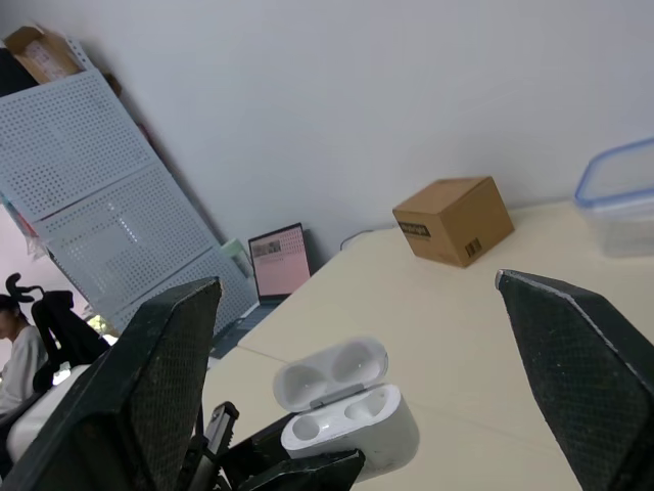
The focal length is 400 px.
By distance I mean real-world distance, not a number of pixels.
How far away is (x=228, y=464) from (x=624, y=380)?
187mm

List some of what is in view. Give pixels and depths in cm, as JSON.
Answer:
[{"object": "earbud case", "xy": [353, 419], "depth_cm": 14.9}]

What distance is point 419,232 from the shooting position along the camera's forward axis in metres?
0.686

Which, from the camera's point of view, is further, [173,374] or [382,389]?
[382,389]

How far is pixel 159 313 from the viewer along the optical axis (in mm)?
73

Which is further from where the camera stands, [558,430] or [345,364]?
[345,364]

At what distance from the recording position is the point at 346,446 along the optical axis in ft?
0.478

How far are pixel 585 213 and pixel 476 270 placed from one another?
16.2 cm

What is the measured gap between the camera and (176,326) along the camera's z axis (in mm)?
73

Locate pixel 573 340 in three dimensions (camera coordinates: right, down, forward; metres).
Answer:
(0.045, 0.018, 0.073)

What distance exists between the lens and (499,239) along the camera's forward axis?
62.2 centimetres

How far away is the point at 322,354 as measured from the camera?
0.159 m

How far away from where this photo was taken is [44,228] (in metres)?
1.361

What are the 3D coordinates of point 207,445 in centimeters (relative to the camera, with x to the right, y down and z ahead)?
(-6.2, 10.0, 19.9)

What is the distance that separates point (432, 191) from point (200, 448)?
1.937ft

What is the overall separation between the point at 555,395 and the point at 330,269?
791 millimetres

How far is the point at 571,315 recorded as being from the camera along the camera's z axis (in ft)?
0.240

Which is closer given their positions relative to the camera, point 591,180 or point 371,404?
point 371,404
